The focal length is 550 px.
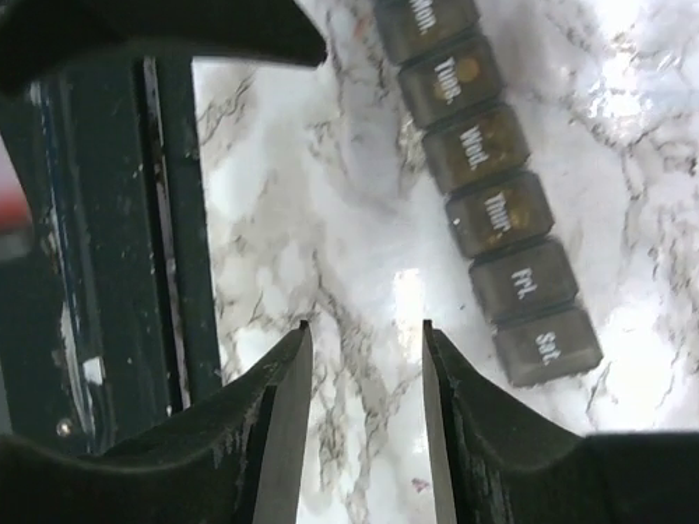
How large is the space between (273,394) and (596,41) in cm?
19.9

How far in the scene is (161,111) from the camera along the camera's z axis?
0.991 ft

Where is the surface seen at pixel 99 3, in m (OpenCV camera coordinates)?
(-0.059, -0.061, 0.134)

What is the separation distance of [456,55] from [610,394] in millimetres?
159

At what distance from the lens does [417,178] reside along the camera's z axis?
0.251 m

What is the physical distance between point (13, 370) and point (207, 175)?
0.190 m

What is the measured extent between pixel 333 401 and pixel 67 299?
0.172 meters

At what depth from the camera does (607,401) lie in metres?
0.233

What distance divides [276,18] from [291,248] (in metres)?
0.120

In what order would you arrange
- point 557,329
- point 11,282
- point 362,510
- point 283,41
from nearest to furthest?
point 283,41, point 557,329, point 362,510, point 11,282

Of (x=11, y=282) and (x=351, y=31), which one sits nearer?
(x=351, y=31)

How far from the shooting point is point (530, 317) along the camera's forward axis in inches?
8.58

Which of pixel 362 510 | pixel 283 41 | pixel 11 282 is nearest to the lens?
pixel 283 41

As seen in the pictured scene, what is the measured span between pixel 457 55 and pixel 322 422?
7.41 inches

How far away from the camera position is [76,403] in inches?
13.45

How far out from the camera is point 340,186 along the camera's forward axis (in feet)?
0.868

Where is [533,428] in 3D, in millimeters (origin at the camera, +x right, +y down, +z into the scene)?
(27, 25, 79)

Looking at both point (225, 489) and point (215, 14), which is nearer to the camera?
point (225, 489)

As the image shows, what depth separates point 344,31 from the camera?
9.99 inches

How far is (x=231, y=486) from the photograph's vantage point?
7.5cm

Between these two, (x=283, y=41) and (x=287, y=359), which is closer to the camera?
(x=287, y=359)

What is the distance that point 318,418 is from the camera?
28.6 cm

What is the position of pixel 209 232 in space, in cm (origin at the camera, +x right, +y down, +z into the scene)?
(-7.3, -1.5, 29.4)
